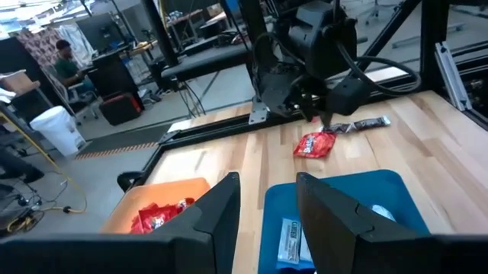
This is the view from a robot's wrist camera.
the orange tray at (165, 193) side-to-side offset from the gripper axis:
Left 17.5 cm.
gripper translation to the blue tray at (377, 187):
Right 17.5 cm / down 12.9 cm / forward 20.9 cm.
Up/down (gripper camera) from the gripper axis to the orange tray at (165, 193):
Down.
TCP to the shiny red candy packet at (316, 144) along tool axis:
40.3 cm.
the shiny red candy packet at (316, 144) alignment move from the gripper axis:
Right 14.0 cm / down 13.7 cm.
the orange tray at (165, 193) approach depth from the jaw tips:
33.3 cm.
